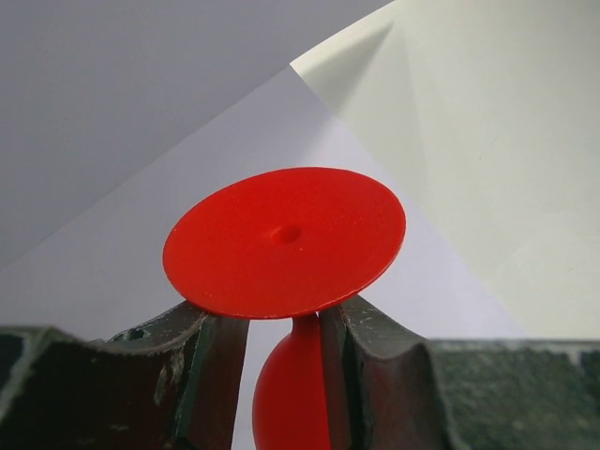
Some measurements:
less depth (the surface at (468, 226) vs the surface at (132, 71)):
the surface at (132, 71)
camera range to the surface at (296, 369):
5.4 inches
the surface at (236, 226)-to-surface at (507, 120) depth gap:
26.9 inches
the surface at (342, 40) camera distance:
34.2 inches
the surface at (93, 46) camera distance:
19.4 inches
